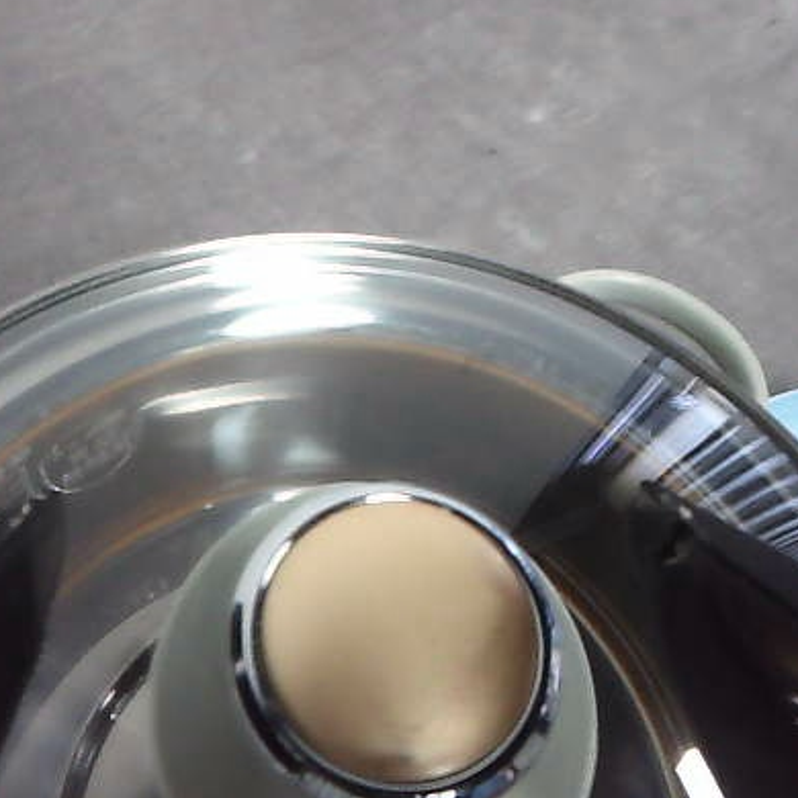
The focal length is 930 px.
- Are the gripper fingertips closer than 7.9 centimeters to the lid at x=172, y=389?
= No
